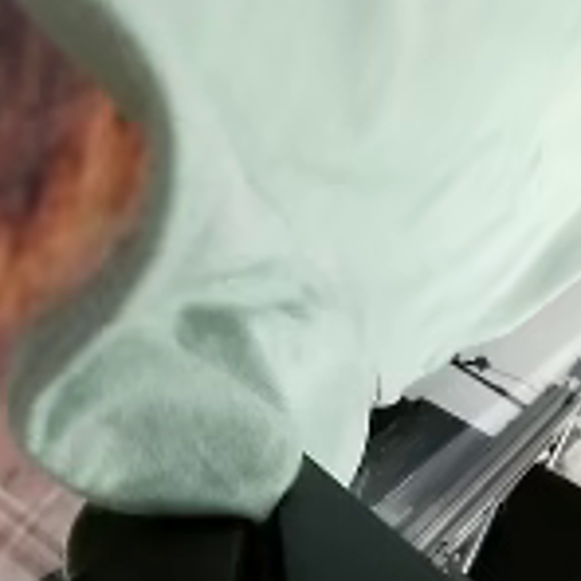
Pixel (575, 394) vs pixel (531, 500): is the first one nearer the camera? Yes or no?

no

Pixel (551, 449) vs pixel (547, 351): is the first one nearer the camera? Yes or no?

no

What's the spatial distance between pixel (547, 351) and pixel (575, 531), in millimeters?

141mm

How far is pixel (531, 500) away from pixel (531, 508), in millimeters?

7mm

